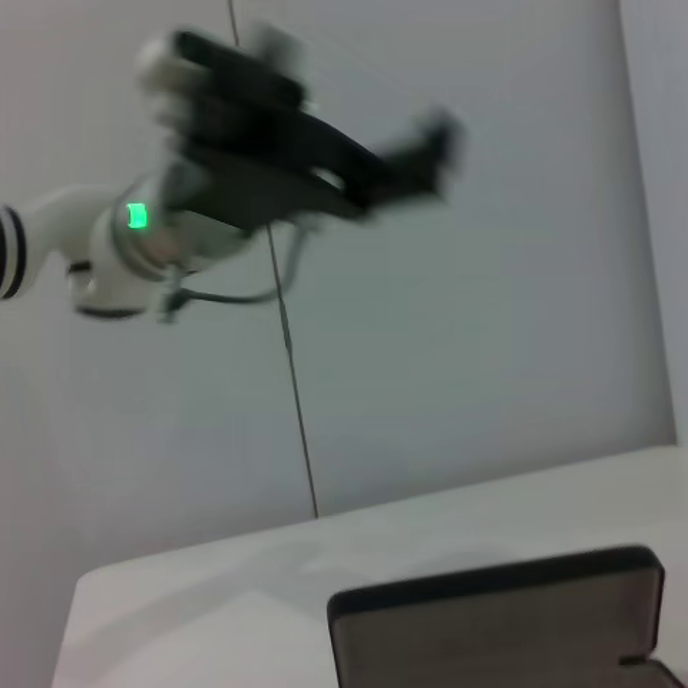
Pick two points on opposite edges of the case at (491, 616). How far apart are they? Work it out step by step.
True span ≈ 16.7 cm
Endpoints: (327, 616), (660, 616)
Apparent span = 660 - 327 = 333 px
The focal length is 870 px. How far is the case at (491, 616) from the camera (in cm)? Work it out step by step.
Depth = focal length × true span / apparent span = 870 × 16.7 / 333 = 43.6 cm
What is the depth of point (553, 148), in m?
0.847
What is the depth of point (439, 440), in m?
0.859
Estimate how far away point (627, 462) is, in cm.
86.6
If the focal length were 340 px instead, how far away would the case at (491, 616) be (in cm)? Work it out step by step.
Depth = focal length × true span / apparent span = 340 × 16.7 / 333 = 17.1 cm
